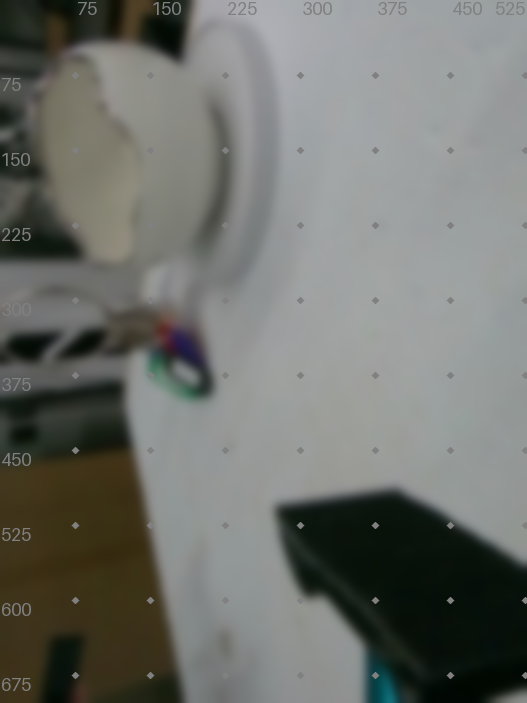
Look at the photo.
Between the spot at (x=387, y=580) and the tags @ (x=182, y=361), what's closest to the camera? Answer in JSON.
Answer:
{"estimate": "spot at (x=387, y=580)"}
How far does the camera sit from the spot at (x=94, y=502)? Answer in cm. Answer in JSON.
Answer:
{"estimate_cm": 194.8}
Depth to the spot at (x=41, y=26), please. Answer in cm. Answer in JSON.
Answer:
{"estimate_cm": 290.5}
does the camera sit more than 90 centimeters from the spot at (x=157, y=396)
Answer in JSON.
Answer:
{"estimate": false}
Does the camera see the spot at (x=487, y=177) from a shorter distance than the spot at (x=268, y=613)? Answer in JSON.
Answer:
{"estimate": true}
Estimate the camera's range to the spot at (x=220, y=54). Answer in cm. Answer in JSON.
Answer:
{"estimate_cm": 31.2}
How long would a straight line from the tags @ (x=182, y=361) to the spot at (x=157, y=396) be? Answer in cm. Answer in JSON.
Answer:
{"estimate_cm": 17.4}
